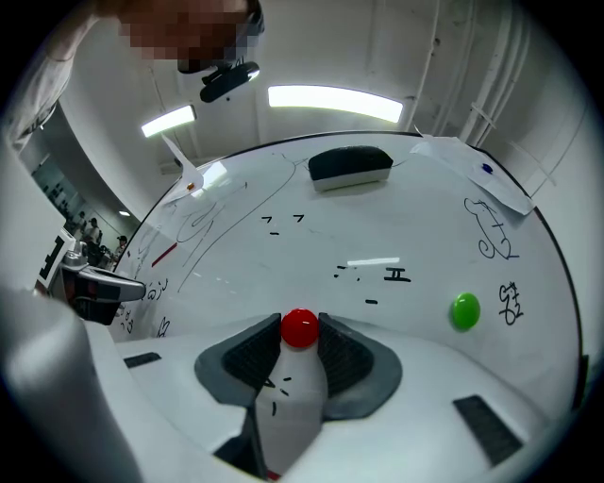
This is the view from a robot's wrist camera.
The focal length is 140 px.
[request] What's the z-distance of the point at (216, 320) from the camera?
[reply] 0.121 m
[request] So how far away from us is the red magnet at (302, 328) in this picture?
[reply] 0.102 m
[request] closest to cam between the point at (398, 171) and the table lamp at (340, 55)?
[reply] can't see any table lamp
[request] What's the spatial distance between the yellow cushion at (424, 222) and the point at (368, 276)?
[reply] not in frame
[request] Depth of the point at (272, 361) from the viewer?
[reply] 0.089 m
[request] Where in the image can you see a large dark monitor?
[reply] no large dark monitor in view
